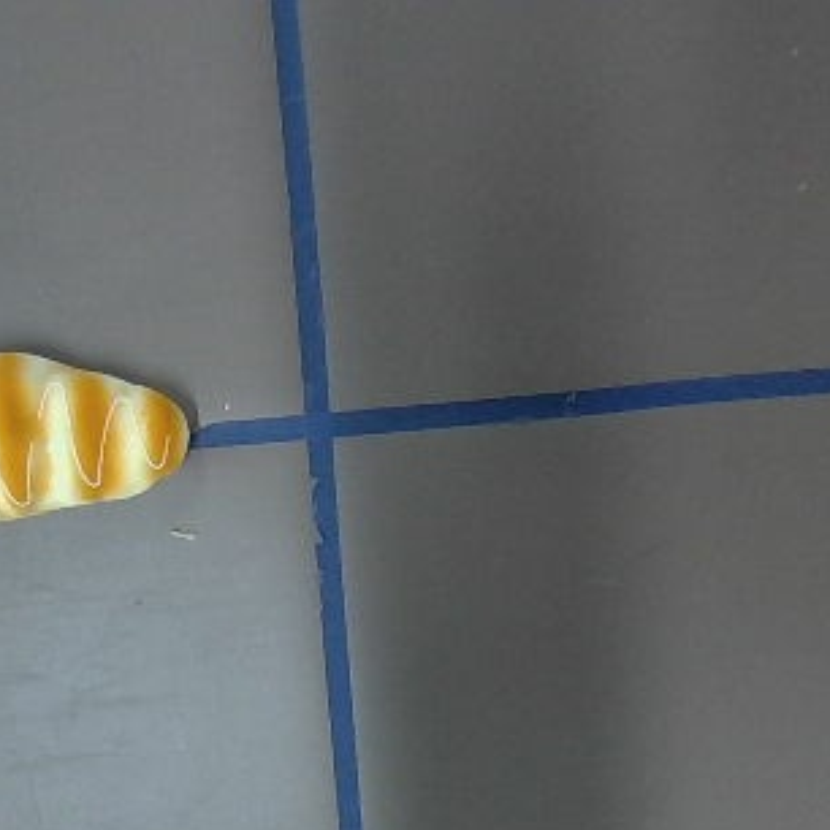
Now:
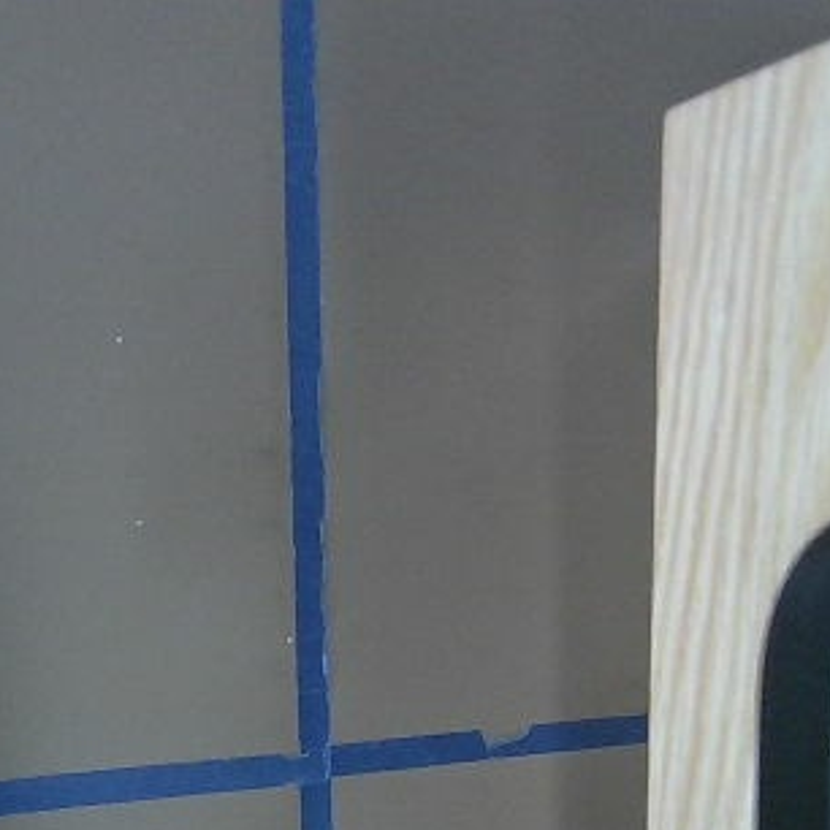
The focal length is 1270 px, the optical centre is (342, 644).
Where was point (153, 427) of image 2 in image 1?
[814, 114]
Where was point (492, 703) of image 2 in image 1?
out of view
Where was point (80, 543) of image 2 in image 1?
[759, 204]
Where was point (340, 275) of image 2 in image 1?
out of view
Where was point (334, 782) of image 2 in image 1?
out of view
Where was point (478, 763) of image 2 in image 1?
out of view
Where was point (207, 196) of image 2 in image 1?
out of view
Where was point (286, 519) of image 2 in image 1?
out of view
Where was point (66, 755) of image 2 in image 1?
[743, 361]
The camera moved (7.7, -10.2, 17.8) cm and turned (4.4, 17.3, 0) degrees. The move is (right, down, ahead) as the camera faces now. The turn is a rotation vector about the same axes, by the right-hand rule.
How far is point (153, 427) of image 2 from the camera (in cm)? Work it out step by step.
In image 1: (814, 114)
Lens distortion: small
Corrected for the turn = (814, 114) rotated by (-4.4, -17.3, 0) degrees = (404, 254)
Parallax in x = 404 − 153 = 251 px
Pixels from centre = 404 − 342 = 62 px
Depth = (focal length × move right − pixels from centre × move ahead) / parallax = (1270 × 7.7 − 62 × 17.8) / 251 = (9779 − 1103.6) / 251 = 8675.4 / 251 = 34.6 cm
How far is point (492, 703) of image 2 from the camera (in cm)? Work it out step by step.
In image 1: out of view, so can't triangulate
Depth by eye ≈ 38.8 cm
